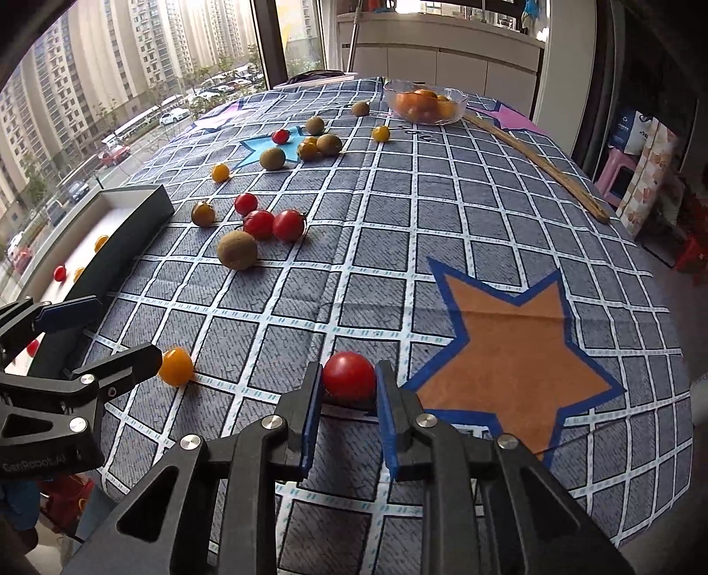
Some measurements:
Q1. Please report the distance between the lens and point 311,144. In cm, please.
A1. The depth is 24.8 centimeters.

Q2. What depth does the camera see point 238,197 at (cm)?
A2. About 19.9 centimeters from the camera.

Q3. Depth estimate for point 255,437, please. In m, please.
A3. It's 0.069 meters away.

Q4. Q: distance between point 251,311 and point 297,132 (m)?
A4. Roughly 0.287 meters in a straight line.

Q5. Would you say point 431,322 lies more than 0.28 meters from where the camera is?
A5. no

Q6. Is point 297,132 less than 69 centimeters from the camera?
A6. yes

